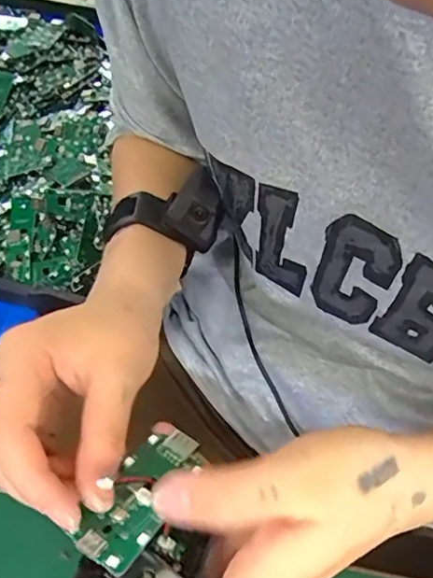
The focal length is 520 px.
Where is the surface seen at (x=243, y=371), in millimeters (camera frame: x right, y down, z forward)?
(21, 65, 411)

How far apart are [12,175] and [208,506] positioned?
1.481ft

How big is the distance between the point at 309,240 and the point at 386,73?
0.103m

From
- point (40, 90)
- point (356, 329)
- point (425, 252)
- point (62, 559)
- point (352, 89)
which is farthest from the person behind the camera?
point (40, 90)

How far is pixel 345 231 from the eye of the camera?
264mm

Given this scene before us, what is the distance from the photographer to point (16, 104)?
0.635m

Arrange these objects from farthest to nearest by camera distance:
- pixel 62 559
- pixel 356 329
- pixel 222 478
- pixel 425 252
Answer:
pixel 356 329
pixel 62 559
pixel 425 252
pixel 222 478

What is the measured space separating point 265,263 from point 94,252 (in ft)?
0.653

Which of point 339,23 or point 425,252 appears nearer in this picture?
point 339,23

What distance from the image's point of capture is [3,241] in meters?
0.498

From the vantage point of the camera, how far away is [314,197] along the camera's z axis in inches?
10.32

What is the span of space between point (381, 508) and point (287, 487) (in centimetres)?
4.2

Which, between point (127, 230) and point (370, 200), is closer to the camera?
point (370, 200)

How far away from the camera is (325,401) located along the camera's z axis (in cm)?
37.1

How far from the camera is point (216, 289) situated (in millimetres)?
452

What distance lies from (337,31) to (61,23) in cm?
59.9

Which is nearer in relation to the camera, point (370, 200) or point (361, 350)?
point (370, 200)

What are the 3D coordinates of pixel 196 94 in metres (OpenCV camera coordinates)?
(-0.011, -0.104, 0.277)

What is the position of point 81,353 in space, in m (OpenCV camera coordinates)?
(-0.061, 0.029, 0.234)

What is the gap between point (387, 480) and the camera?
0.202 m

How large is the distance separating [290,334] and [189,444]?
0.160 meters

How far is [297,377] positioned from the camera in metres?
0.381

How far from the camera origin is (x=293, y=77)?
0.760ft
